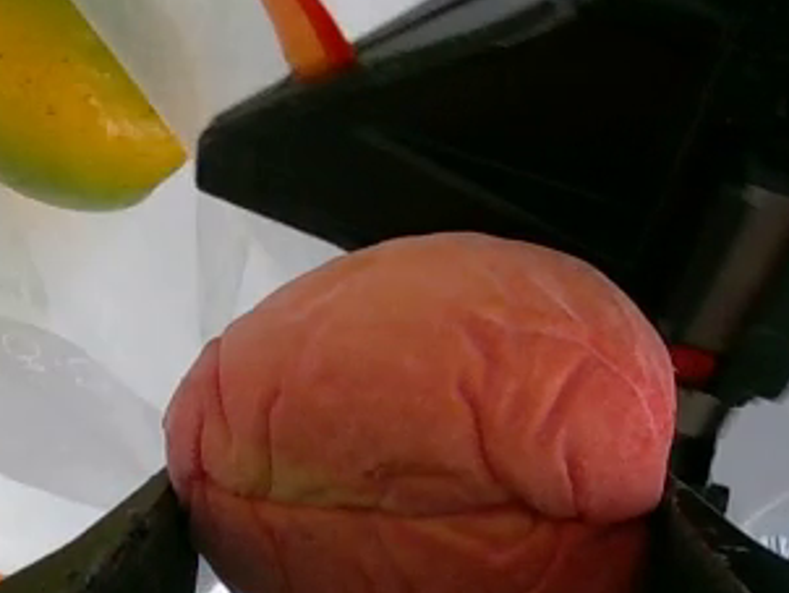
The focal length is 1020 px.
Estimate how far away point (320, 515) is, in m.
0.116
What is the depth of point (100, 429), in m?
0.362
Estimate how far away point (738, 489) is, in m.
0.428
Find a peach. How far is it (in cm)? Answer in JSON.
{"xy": [421, 419], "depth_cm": 11.1}
